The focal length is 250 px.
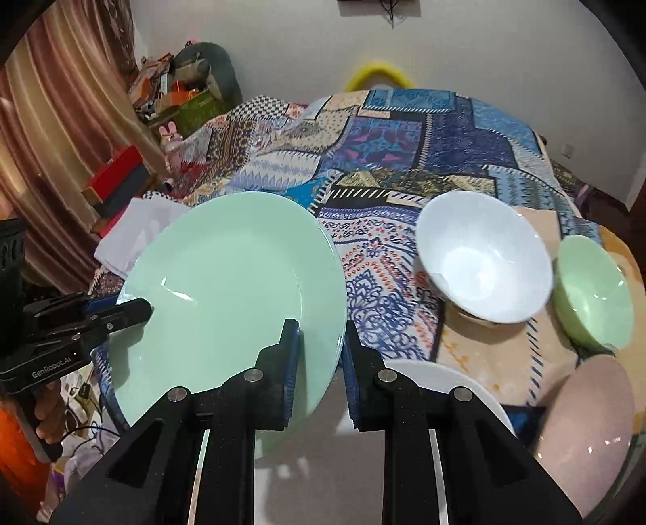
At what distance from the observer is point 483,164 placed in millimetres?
356

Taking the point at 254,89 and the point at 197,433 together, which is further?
the point at 254,89

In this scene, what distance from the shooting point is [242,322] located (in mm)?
143

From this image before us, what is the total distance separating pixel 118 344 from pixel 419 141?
2.056 ft

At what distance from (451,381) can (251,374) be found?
0.14 meters

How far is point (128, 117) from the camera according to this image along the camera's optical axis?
3.410ft

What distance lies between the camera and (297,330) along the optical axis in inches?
4.40

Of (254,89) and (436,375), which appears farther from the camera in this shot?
(254,89)

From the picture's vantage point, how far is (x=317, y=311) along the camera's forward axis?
126 millimetres

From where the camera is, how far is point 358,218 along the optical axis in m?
0.29

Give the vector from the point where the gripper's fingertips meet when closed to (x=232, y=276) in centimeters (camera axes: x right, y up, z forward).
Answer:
(-5.6, 3.1, 3.1)

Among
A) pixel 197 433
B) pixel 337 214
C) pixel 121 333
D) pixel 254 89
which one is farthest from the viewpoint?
pixel 254 89

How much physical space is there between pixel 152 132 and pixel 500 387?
189.3cm

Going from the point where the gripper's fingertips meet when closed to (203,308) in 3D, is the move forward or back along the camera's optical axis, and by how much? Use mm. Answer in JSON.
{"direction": "forward", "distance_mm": 26}

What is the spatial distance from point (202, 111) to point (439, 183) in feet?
4.75

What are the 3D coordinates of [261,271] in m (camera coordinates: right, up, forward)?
(-0.034, -0.002, 0.154)

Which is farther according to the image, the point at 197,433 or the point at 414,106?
the point at 414,106

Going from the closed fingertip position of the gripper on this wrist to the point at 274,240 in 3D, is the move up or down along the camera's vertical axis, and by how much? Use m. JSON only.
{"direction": "up", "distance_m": 0.054}

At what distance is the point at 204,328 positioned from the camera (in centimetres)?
14.7

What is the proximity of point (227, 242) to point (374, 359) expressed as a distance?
130 millimetres

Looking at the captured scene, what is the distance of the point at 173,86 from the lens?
1073mm

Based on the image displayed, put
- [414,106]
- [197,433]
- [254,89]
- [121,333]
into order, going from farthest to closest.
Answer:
[254,89] > [414,106] > [121,333] > [197,433]

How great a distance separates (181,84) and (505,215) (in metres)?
1.75

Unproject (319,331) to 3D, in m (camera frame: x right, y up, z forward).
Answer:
(0.002, -0.031, 0.120)

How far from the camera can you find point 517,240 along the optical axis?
19.4cm

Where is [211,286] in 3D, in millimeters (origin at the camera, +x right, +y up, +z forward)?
(-71, -12, 161)

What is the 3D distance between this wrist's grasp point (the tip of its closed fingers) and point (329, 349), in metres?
0.02
